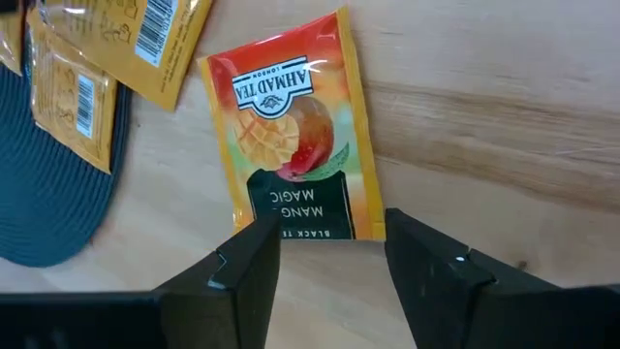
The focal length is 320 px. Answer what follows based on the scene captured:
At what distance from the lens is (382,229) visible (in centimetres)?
10.7

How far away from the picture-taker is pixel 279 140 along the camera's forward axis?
116mm

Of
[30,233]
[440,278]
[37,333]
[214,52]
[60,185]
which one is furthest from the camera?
[30,233]

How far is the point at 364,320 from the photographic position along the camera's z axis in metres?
0.124

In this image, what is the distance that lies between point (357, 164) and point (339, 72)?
31 mm

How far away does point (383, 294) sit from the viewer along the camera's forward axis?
11.7cm

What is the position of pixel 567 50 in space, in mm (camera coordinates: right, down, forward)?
(64, -30, 77)

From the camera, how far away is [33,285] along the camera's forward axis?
10.28 inches

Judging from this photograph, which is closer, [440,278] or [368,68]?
[440,278]

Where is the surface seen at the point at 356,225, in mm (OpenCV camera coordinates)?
(17, 19, 111)

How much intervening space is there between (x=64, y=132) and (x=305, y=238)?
0.152m

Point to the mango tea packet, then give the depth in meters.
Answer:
(294,141), 0.114 meters

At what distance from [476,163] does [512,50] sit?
1.24 inches

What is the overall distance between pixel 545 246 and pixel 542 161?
0.083 feet

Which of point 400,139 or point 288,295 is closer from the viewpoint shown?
point 400,139

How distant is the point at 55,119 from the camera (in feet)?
0.569

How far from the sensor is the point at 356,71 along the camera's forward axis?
9.9cm

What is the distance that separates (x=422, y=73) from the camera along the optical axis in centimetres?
9.3
